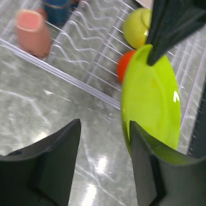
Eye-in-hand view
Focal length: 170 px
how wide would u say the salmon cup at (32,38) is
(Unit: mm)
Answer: 59
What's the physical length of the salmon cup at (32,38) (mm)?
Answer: 88
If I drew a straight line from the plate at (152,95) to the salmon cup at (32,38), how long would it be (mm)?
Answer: 239
